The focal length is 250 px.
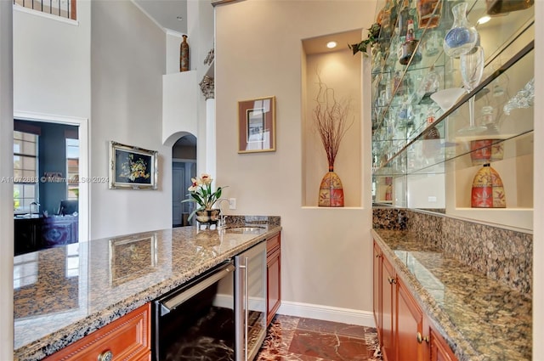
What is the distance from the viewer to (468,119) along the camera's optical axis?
40.1 inches

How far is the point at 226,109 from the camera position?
2.79m

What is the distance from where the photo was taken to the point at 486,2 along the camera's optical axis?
839 mm

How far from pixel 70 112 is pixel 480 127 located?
4.76 metres

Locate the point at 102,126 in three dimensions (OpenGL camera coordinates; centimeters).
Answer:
(-275, 88, -408)

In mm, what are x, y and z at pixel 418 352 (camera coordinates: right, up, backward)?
(518, -606, -889)

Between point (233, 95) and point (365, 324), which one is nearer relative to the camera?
point (365, 324)

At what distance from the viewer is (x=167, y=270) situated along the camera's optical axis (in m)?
1.03

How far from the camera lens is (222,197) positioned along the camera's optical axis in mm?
2768

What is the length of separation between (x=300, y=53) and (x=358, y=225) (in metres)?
1.83

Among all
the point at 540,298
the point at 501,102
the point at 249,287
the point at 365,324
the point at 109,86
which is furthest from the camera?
the point at 109,86

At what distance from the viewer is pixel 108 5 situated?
4.23 m

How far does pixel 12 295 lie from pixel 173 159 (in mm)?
7833

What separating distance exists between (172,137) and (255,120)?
3147 millimetres

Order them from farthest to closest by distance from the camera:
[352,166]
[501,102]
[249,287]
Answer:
1. [352,166]
2. [249,287]
3. [501,102]

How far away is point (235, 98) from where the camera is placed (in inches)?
109

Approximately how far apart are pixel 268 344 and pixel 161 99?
4.79 meters

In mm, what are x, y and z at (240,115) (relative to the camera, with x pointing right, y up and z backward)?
(-335, 698, -2719)

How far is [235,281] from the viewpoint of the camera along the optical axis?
4.78 feet

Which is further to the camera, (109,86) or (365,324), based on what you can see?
(109,86)

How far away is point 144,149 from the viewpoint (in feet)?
15.6

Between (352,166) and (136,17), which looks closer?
(352,166)

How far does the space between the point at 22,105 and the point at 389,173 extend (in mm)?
4756
